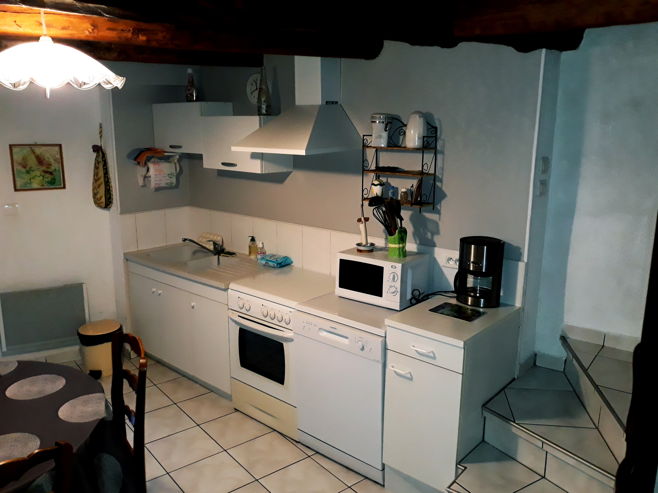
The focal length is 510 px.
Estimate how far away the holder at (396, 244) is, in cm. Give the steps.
Opposite edges: (399, 227), (398, 257)
Physical size ~ 16.7 cm
Size in pixels = sqrt((399 - 398)**2 + (257 - 227)**2) = 30 px
Depth = focal length * physical size / size in pixels = 510 * 16.7 / 30 = 283.9 cm
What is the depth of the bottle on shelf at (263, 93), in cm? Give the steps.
Opposite edges: (263, 66), (263, 115)
Physical size ~ 31.1 cm
Size in pixels = 115 - 66 = 49 px
Depth = focal length * physical size / size in pixels = 510 * 31.1 / 49 = 323.7 cm
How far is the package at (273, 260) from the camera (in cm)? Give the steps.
Opposite edges: (259, 258), (292, 264)
Physical size ~ 23.6 cm
Size in pixels = sqrt((292 - 259)**2 + (264 - 258)**2) = 34 px
Depth = focal length * physical size / size in pixels = 510 * 23.6 / 34 = 354.0 cm
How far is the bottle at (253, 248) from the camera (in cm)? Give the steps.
Opposite edges: (253, 235), (252, 258)
Physical size ~ 17.0 cm
Size in pixels = sqrt((253 - 252)**2 + (258 - 235)**2) = 23 px
Depth = focal length * physical size / size in pixels = 510 * 17.0 / 23 = 377.0 cm
